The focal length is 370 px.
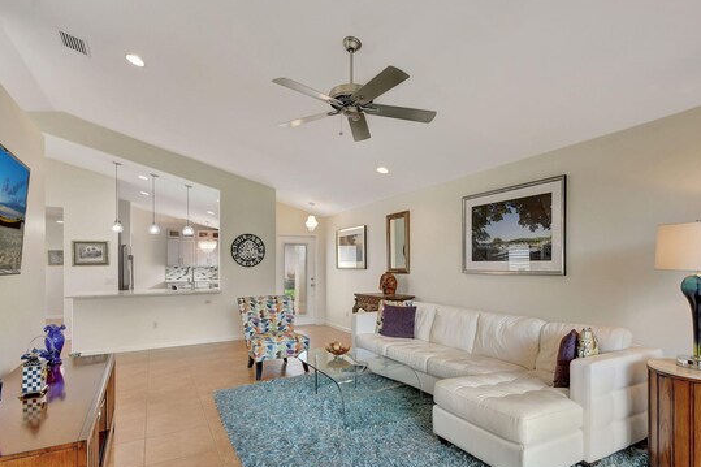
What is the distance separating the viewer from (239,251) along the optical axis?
6.41 metres

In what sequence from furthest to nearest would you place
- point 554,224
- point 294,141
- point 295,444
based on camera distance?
point 294,141 > point 554,224 > point 295,444

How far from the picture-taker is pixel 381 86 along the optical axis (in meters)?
2.11

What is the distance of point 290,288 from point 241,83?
17.5 ft

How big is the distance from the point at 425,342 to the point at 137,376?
11.6 feet

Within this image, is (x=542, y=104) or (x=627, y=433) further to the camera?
(x=542, y=104)

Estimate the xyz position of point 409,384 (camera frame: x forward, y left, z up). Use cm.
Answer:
(359, -58, -152)

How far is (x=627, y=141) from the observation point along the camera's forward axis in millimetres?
3096

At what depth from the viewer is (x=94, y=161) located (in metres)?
6.04

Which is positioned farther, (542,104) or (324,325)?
(324,325)

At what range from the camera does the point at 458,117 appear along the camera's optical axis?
3.40 metres

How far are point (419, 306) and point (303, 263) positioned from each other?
3953mm

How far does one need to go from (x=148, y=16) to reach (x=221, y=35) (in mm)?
515

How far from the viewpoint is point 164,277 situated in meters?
9.99

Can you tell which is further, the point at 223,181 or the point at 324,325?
the point at 324,325

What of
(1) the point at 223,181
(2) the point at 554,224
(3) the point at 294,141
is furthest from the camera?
(1) the point at 223,181

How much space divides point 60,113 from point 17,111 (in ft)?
9.51

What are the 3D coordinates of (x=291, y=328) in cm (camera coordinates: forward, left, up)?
(526, 85, -139)

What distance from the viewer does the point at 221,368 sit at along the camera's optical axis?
4.70m

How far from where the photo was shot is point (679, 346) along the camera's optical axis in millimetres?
2724

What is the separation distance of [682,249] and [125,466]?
12.8 feet

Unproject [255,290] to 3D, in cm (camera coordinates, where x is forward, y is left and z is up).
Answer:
(655, 171, -104)

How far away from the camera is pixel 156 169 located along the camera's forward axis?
5805mm
